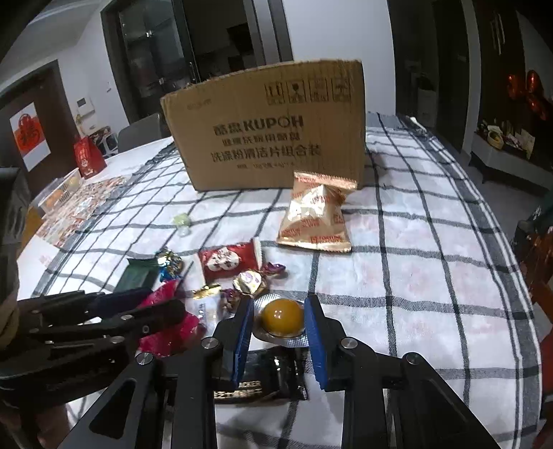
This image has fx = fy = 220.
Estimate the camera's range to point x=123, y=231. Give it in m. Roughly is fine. It's about 0.28 meters away.
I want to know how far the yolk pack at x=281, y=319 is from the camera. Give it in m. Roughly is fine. It's roughly 0.12 meters from the lens.
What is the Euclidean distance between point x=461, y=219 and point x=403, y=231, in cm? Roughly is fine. approx 8 centimeters
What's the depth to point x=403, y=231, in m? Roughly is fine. I'd estimate 0.19 meters.
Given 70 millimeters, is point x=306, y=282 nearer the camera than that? No
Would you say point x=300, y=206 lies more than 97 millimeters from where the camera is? Yes
